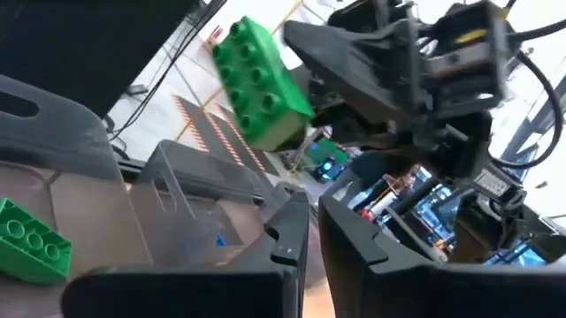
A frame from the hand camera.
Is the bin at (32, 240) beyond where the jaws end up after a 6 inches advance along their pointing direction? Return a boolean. False
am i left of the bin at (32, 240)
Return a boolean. False
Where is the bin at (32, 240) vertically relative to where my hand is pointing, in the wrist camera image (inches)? 2.7 down
